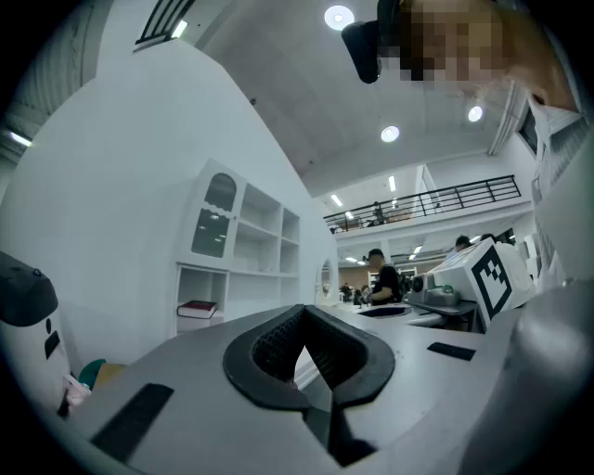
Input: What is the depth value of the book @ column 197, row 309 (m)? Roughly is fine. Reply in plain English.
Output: Looking through the camera, the book @ column 197, row 309 is about 0.52 m away.
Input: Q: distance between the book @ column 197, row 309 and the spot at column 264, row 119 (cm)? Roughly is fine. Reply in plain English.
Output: The book @ column 197, row 309 and the spot at column 264, row 119 sit about 491 cm from each other.
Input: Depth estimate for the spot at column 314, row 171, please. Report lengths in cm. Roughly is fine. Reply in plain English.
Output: The estimated depth of the spot at column 314, row 171 from the camera is 549 cm.
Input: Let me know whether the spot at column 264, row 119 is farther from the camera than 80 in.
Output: Yes
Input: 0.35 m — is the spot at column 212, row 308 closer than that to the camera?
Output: No
